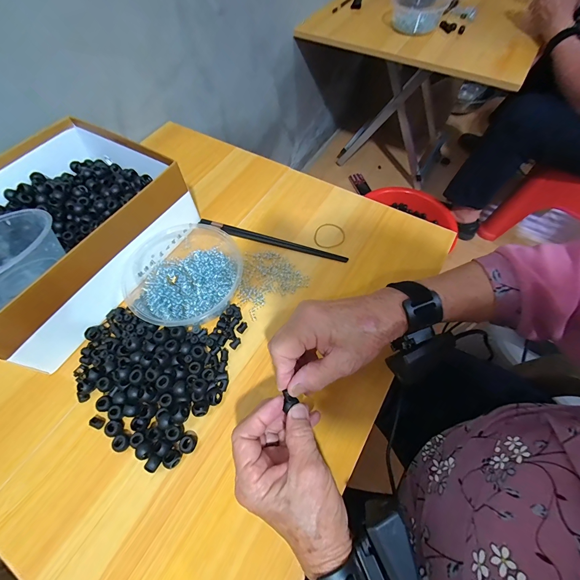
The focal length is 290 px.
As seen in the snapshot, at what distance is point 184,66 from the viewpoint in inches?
23.69

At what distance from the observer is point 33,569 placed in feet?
0.88

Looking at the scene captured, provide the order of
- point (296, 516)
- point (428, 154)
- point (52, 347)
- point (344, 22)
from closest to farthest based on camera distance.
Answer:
1. point (296, 516)
2. point (52, 347)
3. point (344, 22)
4. point (428, 154)

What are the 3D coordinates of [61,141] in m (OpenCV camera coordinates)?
(-0.348, -0.226, 0.447)

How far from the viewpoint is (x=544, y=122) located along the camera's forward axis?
739mm

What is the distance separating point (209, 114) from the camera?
72.5 cm

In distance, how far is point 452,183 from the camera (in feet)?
3.98

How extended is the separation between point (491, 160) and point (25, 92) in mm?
1270

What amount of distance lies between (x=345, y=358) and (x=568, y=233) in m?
1.30

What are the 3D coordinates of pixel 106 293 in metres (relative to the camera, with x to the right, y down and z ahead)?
(-0.241, 0.005, 0.386)

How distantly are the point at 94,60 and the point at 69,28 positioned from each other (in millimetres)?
44

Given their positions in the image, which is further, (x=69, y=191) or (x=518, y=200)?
(x=518, y=200)

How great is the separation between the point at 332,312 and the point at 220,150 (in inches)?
19.75

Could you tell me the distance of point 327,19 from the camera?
880mm

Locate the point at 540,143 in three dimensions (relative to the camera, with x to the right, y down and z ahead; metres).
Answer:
(0.671, -0.392, 0.789)

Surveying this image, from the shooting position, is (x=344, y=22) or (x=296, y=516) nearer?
(x=296, y=516)

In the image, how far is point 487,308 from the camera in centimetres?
28.4

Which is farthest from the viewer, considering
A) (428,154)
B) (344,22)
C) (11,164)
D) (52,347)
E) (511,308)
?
(428,154)

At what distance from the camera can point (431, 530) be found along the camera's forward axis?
300 mm

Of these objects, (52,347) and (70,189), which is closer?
(52,347)

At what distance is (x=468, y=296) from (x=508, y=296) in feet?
0.13

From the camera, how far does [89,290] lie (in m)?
0.37

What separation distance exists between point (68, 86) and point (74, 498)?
1.877 ft
